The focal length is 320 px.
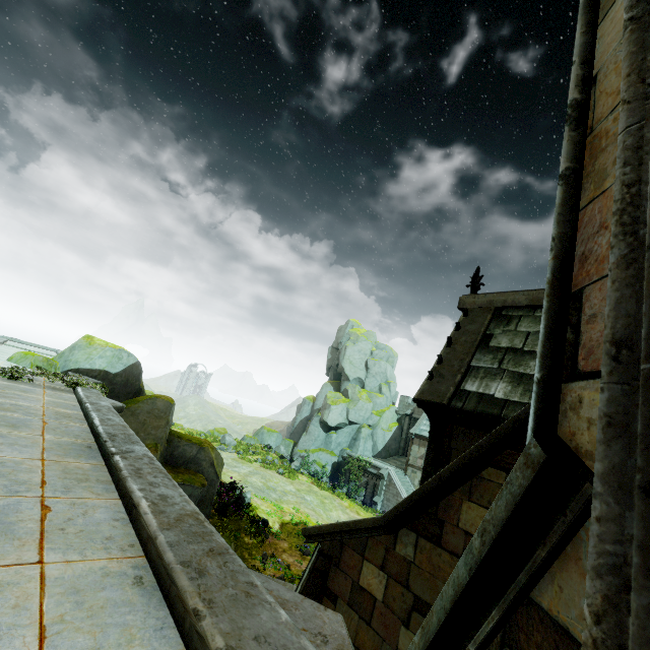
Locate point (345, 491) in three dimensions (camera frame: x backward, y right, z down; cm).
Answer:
(-3120, 200, 1594)

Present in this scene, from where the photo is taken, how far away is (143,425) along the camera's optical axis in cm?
1386

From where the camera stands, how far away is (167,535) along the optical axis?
301 cm

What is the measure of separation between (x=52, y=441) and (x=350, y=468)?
31.7 metres

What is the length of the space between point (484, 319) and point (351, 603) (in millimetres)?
6507

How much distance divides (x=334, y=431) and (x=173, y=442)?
25896 millimetres

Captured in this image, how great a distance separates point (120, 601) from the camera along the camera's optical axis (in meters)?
2.39

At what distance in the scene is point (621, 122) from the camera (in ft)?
2.96

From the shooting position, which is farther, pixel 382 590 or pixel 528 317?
pixel 528 317

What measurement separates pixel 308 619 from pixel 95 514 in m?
2.56

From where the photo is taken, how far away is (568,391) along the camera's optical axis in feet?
4.60

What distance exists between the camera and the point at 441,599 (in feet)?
5.96

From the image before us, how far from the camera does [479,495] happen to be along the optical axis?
516 cm

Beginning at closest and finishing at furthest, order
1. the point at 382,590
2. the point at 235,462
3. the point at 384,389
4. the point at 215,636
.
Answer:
the point at 215,636 < the point at 382,590 < the point at 235,462 < the point at 384,389

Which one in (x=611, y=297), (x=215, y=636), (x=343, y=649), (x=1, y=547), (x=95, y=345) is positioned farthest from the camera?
(x=95, y=345)

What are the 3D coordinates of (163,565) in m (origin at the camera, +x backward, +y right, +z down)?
(-2.64, -1.31, 1.95)

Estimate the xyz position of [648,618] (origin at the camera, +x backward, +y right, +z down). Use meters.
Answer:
(-0.46, 0.46, 0.41)

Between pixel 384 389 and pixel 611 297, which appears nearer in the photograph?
pixel 611 297

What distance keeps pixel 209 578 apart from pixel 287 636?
77 cm

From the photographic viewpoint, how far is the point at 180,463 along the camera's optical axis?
48.7ft

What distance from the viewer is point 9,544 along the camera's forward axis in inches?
104

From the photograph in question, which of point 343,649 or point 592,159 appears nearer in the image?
point 592,159

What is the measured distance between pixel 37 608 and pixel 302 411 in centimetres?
4386
